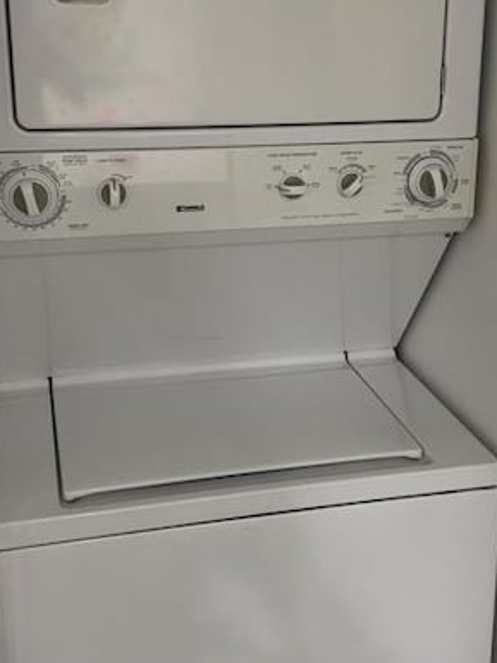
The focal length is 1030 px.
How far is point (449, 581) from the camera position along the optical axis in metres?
1.47

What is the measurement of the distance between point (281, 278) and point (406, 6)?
477 millimetres

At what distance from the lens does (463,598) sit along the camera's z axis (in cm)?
149

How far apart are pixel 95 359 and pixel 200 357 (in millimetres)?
170

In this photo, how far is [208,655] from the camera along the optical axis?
4.60 ft

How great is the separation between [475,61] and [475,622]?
2.66ft

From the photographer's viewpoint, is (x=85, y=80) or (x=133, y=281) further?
(x=133, y=281)

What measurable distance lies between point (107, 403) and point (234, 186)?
15.8 inches

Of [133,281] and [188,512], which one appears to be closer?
[188,512]

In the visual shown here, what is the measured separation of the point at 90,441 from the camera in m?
1.48

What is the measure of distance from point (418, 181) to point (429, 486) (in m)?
0.44

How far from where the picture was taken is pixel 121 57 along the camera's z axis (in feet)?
4.42

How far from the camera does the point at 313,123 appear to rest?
4.71ft

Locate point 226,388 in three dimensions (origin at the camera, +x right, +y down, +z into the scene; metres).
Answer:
(-0.03, 0.09, 1.66)

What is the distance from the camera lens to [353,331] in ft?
5.77

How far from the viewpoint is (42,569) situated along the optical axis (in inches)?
51.0

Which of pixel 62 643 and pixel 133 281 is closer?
pixel 62 643

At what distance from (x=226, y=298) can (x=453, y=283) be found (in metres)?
0.37

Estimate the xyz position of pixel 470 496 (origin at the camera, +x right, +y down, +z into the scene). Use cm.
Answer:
(31, 23, 144)

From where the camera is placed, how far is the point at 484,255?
5.02 ft

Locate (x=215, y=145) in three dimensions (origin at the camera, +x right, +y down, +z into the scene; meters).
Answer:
(-0.04, -0.26, 1.41)
